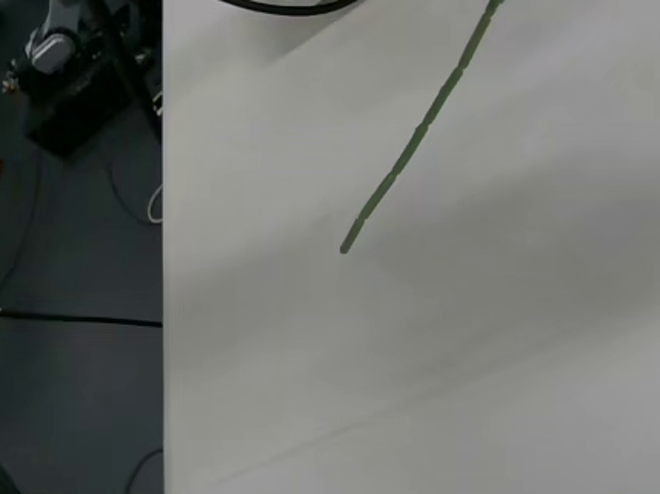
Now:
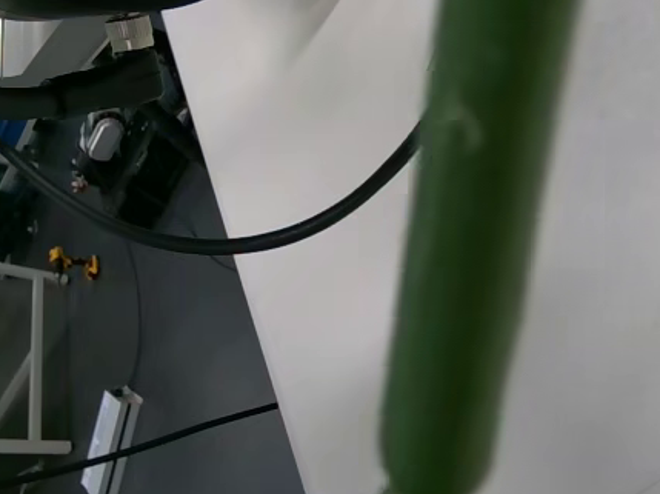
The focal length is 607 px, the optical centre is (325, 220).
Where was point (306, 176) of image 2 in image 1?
[243, 156]
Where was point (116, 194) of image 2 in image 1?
[45, 108]
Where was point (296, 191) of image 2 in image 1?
[231, 165]
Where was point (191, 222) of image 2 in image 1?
[110, 161]
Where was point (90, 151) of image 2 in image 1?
[33, 59]
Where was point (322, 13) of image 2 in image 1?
[298, 39]
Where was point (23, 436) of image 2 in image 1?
out of view
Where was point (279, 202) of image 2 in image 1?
[215, 168]
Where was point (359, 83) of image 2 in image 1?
[306, 104]
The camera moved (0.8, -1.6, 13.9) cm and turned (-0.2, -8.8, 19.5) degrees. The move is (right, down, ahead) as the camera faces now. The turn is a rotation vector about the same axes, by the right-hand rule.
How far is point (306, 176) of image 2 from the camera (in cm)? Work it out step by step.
Match in image 1: (243, 156)
Lens distortion: small
Corrected for the turn = (243, 156) rotated by (0.2, 8.8, -19.5) degrees = (318, 170)
Disparity in x = 318 - 306 = 12 px
Pixels from centre = 318 - 325 = -7 px
Depth = (focal length · move right - pixels from centre · move ahead) / disparity = (607 · 0.8 - (-7) · 13.9) / 12 = (485.6 - (-97.3)) / 12 = 582.9 / 12 = 48.6 cm
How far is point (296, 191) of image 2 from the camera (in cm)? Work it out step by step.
Match in image 1: (231, 165)
Lens distortion: small
Corrected for the turn = (231, 165) rotated by (0.2, 8.8, -19.5) degrees = (310, 182)
Disparity in x = 310 - 296 = 14 px
Pixels from centre = 310 - 325 = -15 px
Depth = (focal length · move right - pixels from centre · move ahead) / disparity = (607 · 0.8 - (-15) · 13.9) / 14 = (485.6 - (-208.5)) / 14 = 694.1 / 14 = 49.6 cm
